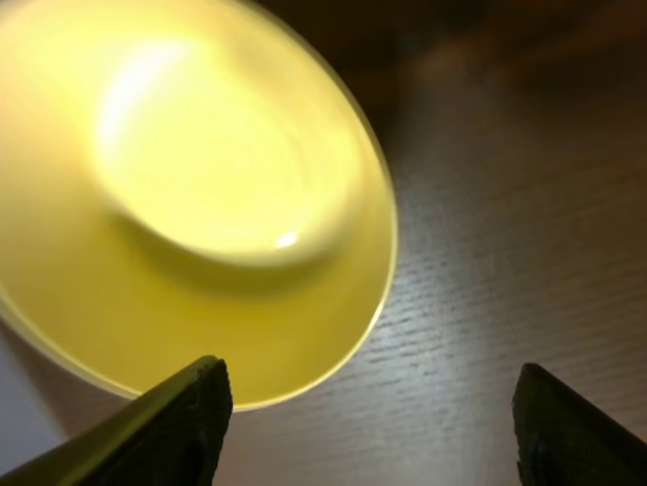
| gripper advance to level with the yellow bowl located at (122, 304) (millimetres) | 53 |
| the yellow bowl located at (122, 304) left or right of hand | left |
